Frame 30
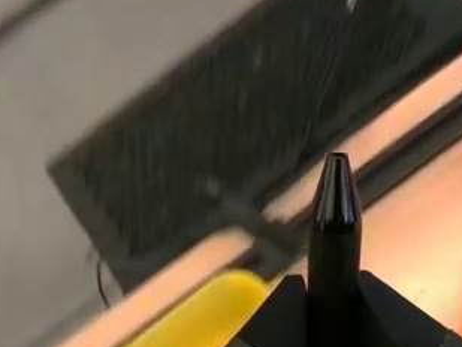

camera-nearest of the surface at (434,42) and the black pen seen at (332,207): The black pen seen at (332,207).
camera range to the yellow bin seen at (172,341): 9.2 in.
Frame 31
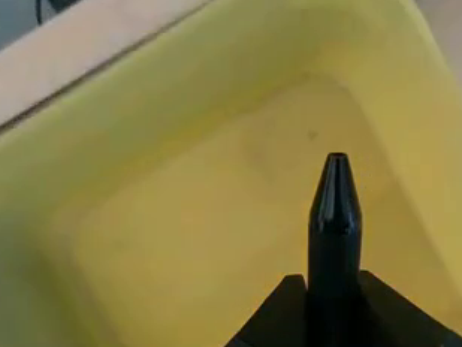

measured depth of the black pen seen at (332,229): 3.3 in.
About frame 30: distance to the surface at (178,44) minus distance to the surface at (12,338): 7.5 in.
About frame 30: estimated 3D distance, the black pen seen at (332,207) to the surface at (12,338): 53.0 in.
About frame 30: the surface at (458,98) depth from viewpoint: 11.1 in.
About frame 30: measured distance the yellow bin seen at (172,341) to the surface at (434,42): 21.0 in.
